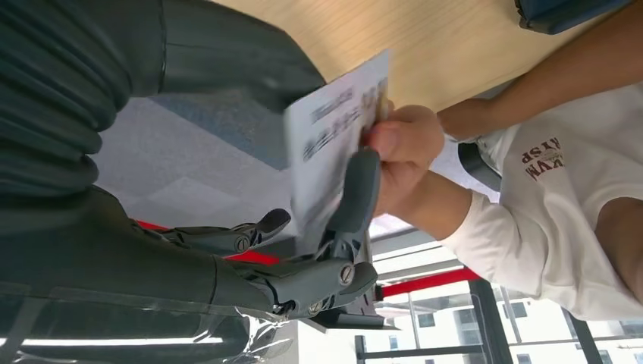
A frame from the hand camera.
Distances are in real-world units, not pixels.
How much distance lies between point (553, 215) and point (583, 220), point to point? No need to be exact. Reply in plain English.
The segment joining point (553, 215) and point (583, 220) has a length of 4 cm.
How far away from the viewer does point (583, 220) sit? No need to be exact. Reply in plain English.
The z-distance from the camera to point (583, 220) is 50 cm.
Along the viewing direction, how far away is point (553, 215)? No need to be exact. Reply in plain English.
The camera is separated from point (553, 215) by 53 cm.
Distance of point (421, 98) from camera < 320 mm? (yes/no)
no
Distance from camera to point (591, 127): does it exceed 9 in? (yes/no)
yes
